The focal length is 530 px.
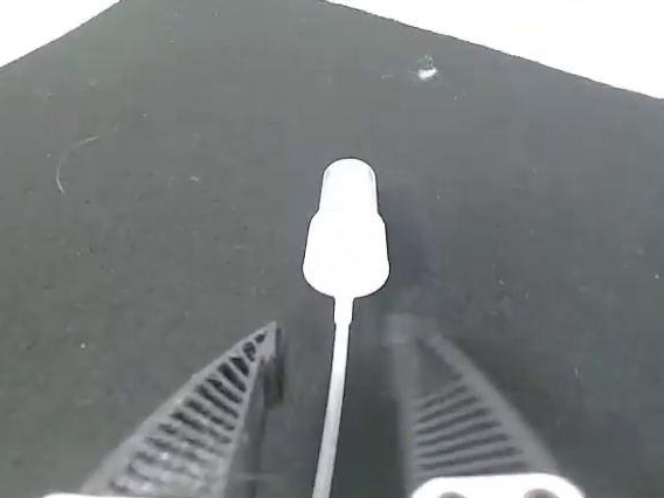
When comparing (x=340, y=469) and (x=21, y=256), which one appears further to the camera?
(x=21, y=256)

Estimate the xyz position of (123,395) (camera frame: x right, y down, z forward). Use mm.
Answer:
(-52, 37, 133)

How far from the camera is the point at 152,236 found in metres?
0.174

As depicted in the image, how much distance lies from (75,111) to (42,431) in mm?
136

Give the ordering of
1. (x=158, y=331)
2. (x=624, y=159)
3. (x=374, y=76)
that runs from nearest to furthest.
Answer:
(x=158, y=331) → (x=624, y=159) → (x=374, y=76)

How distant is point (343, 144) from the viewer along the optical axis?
192mm

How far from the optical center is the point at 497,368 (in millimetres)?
129

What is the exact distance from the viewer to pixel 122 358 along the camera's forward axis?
0.459ft

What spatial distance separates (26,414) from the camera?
13.3 centimetres

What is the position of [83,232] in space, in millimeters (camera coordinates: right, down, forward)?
(-82, -6, 177)

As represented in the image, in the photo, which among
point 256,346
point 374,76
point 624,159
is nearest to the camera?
point 256,346

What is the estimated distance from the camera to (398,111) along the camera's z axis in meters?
0.199

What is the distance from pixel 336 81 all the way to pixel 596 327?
132 mm

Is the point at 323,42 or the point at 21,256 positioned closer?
the point at 21,256

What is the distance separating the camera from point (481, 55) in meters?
0.213

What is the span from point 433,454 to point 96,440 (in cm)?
8.3

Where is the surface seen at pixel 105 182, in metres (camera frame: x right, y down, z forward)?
(-0.080, -0.023, 0.190)

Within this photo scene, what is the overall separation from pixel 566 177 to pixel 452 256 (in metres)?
0.050

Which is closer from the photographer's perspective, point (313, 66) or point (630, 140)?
point (630, 140)

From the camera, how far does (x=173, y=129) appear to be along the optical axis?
20.4cm

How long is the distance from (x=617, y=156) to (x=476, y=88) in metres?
0.056

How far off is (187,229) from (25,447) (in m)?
0.076

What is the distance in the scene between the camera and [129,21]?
25.0cm
